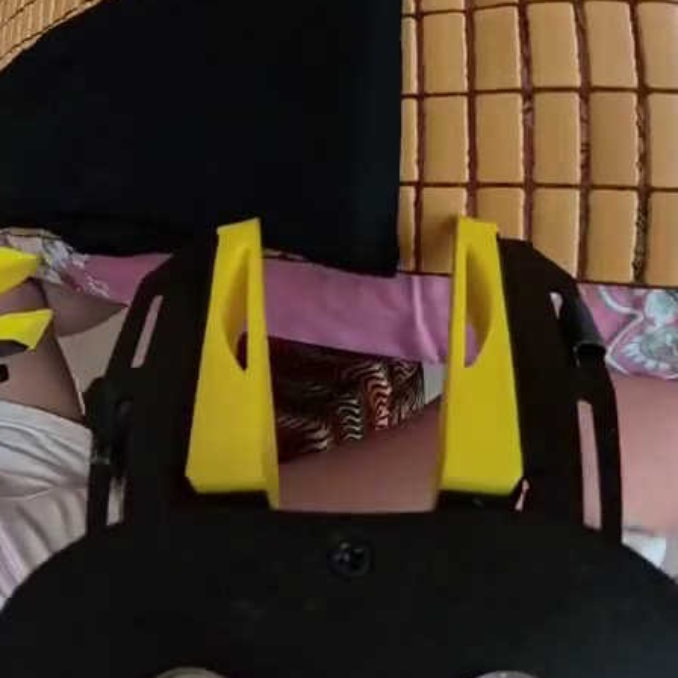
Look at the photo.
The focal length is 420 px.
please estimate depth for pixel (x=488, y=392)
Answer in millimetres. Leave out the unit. 75
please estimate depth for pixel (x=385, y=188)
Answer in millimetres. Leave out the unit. 169
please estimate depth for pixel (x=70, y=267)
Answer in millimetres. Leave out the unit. 329
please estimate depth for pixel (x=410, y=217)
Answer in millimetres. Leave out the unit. 172
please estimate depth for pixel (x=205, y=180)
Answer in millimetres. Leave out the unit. 204
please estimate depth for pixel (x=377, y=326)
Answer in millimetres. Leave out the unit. 213
